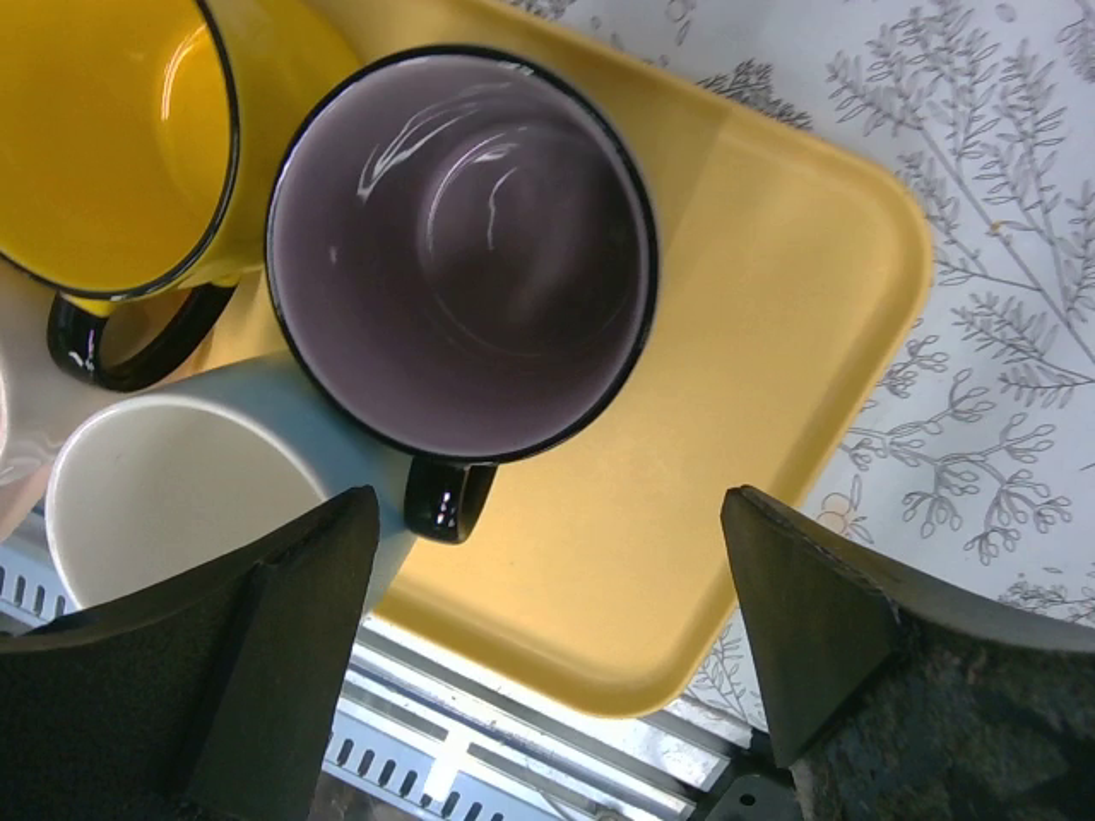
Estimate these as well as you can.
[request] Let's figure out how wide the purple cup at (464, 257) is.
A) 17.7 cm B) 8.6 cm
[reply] B
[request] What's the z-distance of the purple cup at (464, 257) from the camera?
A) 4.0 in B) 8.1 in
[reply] B
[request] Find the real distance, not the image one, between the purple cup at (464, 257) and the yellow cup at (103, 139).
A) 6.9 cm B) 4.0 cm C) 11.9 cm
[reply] C
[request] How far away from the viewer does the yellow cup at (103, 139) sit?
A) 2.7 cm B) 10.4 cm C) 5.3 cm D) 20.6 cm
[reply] D
